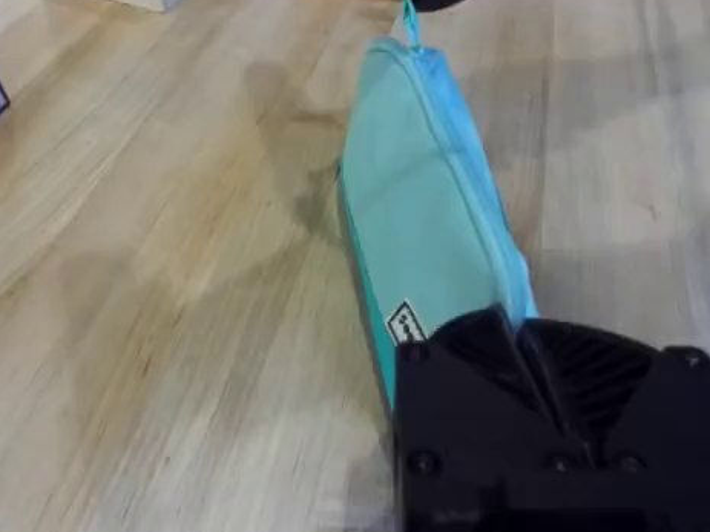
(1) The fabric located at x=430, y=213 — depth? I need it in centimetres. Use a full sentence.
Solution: The distance from the camera to the fabric located at x=430, y=213 is 22.9cm.
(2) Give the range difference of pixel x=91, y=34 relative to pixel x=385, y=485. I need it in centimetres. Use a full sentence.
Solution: The difference in camera distance, pixel x=91, y=34 minus pixel x=385, y=485, is 19.0cm.
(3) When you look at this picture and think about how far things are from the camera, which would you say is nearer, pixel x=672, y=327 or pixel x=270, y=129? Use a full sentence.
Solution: Between pixel x=672, y=327 and pixel x=270, y=129, the one that comes first in depth is pixel x=672, y=327.
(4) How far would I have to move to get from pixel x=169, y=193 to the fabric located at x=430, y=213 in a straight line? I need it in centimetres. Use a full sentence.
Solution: Going straight from pixel x=169, y=193 to the fabric located at x=430, y=213 covers 19.1cm.
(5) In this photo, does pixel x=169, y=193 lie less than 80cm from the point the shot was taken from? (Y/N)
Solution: Y.
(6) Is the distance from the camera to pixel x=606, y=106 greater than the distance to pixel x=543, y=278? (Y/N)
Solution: Y.
